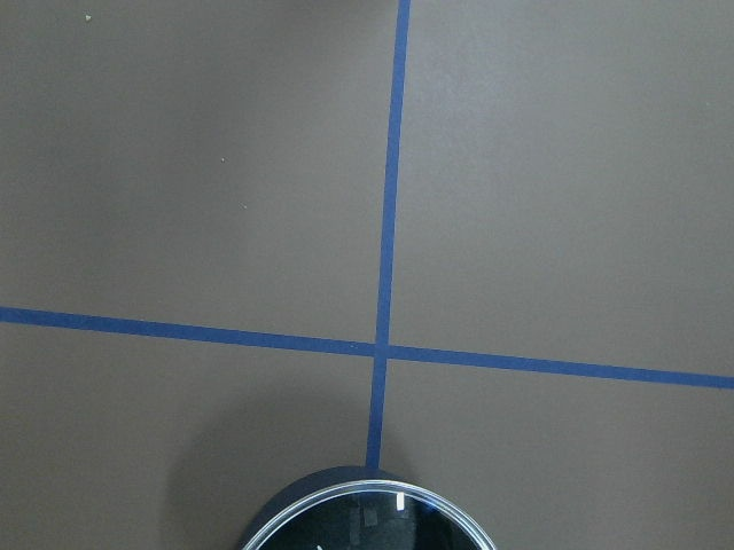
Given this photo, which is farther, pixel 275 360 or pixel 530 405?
pixel 530 405

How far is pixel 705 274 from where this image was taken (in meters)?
0.46

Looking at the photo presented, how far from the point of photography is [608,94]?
470 millimetres

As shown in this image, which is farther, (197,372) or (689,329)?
(689,329)

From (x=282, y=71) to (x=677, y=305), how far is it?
0.38 meters

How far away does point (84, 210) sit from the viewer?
37.7 cm

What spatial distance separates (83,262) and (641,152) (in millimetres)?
460

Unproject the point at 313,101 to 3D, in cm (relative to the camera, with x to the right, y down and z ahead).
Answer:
(-4.2, -13.9, 42.0)

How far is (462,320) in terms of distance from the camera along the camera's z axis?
0.41 m

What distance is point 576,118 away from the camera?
0.46 meters

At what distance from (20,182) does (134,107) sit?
9.6 cm

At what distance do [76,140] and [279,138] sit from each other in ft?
0.47

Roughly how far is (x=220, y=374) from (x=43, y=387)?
116mm

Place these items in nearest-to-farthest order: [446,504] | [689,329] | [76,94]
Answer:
1. [446,504]
2. [76,94]
3. [689,329]

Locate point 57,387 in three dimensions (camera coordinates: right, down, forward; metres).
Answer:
(-0.208, 0.074, 0.357)

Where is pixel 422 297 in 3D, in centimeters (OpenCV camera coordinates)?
(4.3, 1.5, 41.1)

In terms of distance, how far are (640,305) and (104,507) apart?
431 millimetres

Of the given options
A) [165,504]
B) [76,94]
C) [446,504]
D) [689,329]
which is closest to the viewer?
[446,504]

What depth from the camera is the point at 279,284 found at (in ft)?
1.29

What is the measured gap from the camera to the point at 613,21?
48.4cm

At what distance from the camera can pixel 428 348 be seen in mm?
406

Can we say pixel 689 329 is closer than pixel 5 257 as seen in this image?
No

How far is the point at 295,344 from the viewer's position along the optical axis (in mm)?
389
